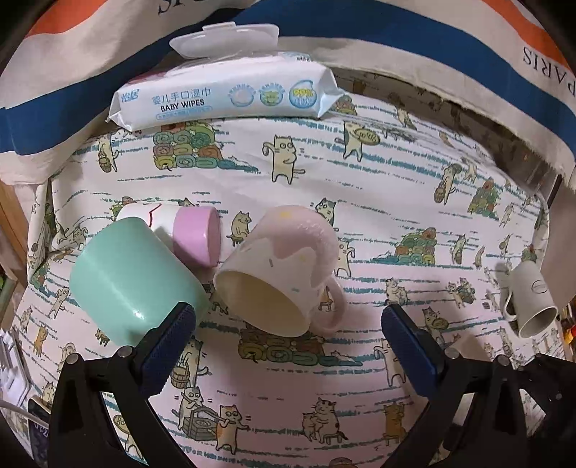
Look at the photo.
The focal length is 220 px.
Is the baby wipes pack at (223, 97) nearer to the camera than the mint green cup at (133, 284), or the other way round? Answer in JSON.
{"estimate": "mint green cup"}
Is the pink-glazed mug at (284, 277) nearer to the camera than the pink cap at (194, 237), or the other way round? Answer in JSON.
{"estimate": "pink-glazed mug"}
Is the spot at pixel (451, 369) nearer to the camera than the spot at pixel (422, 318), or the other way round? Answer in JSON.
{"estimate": "spot at pixel (451, 369)"}
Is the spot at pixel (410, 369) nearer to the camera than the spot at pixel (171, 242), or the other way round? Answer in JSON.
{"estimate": "spot at pixel (410, 369)"}
